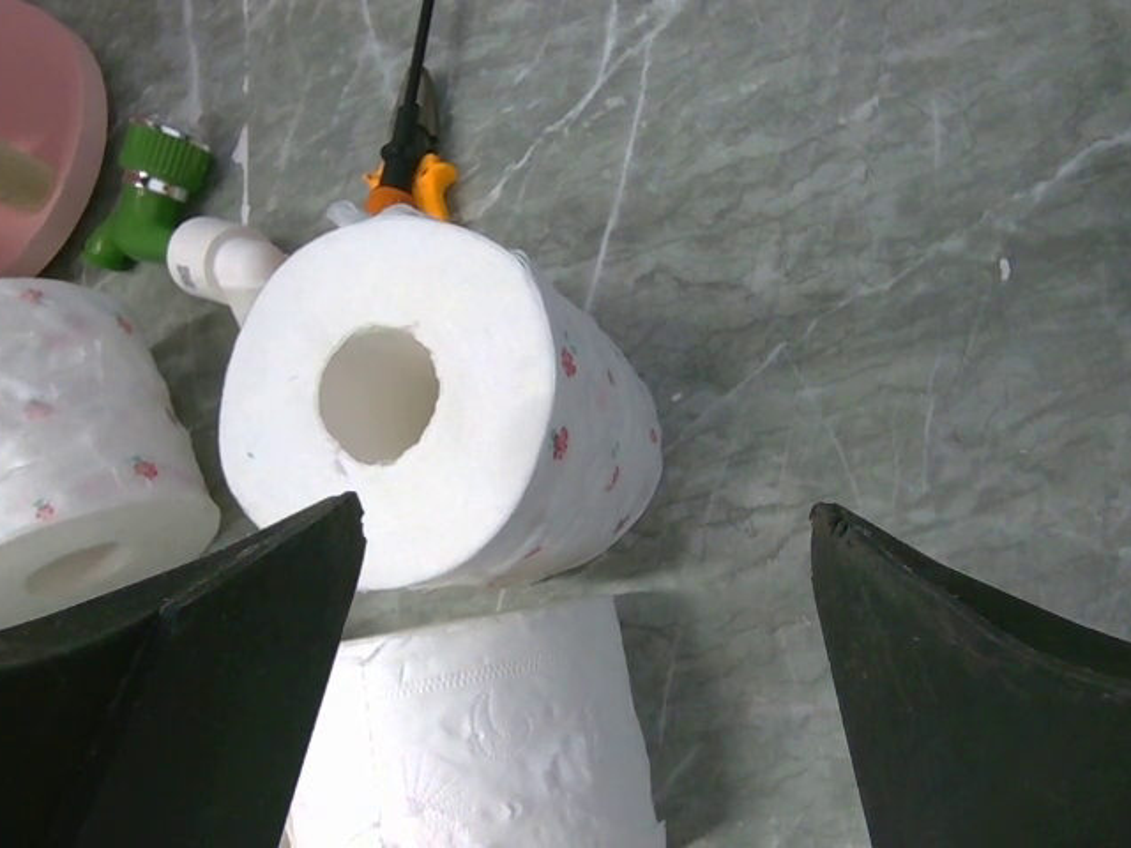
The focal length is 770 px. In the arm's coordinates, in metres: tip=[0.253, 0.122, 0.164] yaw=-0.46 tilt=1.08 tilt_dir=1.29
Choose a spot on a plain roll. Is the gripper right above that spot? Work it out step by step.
Plain roll: at (478, 749)
Where the gripper would land: (728, 539)
Error right in the image ≈ -0.049 m
Error up in the image ≈ -0.058 m
Image right, in the arm's axes = (cos(yaw), sin(yaw)) = (cos(-0.46), sin(-0.46)) = (0.896, -0.444)
Image up, in the arm's axes = (-sin(yaw), cos(yaw)) = (0.444, 0.896)
Move = error right * image right + error up * image up = -0.049 * (0.896, -0.444) + (-0.058) * (0.444, 0.896) = (-0.070, -0.030) m
New position = tip + move = (0.253, 0.122) + (-0.070, -0.030) = (0.183, 0.092) m
Distance to move = sqrt((-0.070)^2 + (-0.030)^2) = 0.076 m
Lined up (within 0.02 m)? 0.076 >= 0.02, so no
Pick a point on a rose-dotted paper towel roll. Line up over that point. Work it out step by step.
Rose-dotted paper towel roll: at (41, 502)
Where the gripper would land: (728, 539)
Error right in the image ≈ -0.232 m
Error up in the image ≈ 0.012 m
Image right, in the arm's axes = (cos(yaw), sin(yaw)) = (cos(-0.46), sin(-0.46)) = (0.896, -0.444)
Image up, in the arm's axes = (-sin(yaw), cos(yaw)) = (0.444, 0.896)
Move = error right * image right + error up * image up = -0.232 * (0.896, -0.444) + 0.012 * (0.444, 0.896) = (-0.203, 0.114) m
New position = tip + move = (0.253, 0.122) + (-0.203, 0.114) = (0.050, 0.236) m
Distance to move = sqrt((-0.203)^2 + 0.114^2) = 0.233 m
Already lined up (within 0.02 m)? 0.233 >= 0.02, so no
